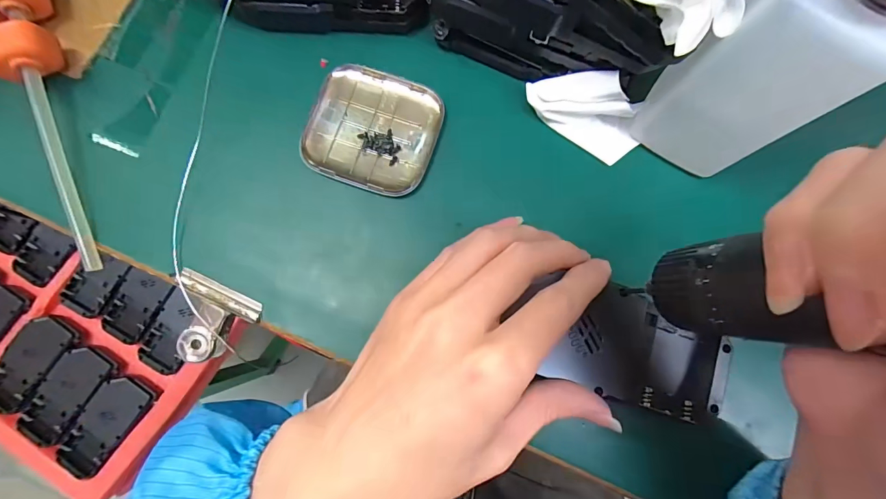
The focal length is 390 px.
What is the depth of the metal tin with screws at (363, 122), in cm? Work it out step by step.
Endpoints: (311, 110), (433, 153)
Actual size: about 7.5 cm
Apparent size = sqrt((433 - 311)^2 + (153 - 110)^2) = 129 px
Depth = focal length * actual size / apparent size = 390 * 7.5 / 129 = 22.7 cm
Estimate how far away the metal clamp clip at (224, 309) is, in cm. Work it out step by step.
Endpoints: (189, 268), (189, 362)
Actual size: about 5.2 cm
Apparent size = 362 - 268 = 94 px
Depth = focal length * actual size / apparent size = 390 * 5.2 / 94 = 21.6 cm
